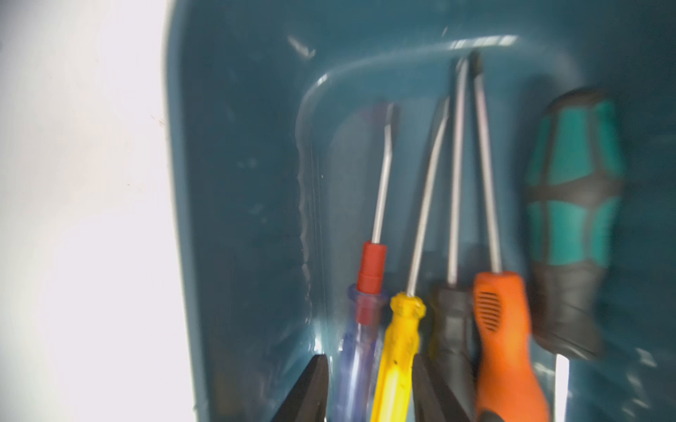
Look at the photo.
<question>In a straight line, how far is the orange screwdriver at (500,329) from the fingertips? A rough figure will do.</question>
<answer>Approx. 6 cm</answer>
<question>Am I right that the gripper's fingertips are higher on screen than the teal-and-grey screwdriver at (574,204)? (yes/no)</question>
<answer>No</answer>
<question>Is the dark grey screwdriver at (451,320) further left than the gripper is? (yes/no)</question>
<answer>No</answer>
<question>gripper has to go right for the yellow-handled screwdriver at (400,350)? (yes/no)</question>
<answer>Yes</answer>
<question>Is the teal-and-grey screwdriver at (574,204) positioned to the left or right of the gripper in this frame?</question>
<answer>Right</answer>
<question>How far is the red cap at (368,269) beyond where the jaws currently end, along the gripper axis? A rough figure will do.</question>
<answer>Approx. 3 cm</answer>
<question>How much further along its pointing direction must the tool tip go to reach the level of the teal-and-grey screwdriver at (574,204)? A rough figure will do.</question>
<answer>Approx. 2 cm</answer>
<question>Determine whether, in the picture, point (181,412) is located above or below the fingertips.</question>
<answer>Below</answer>
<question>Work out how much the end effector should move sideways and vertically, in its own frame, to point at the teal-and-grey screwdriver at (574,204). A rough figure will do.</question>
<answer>Right 8 cm; up 5 cm</answer>
